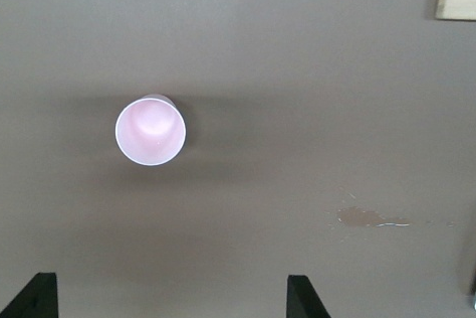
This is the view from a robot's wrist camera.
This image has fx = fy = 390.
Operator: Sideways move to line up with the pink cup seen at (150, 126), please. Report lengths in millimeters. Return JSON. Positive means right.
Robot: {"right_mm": -53}
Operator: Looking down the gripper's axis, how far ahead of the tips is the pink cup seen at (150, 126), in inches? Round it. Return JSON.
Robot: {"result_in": 13}
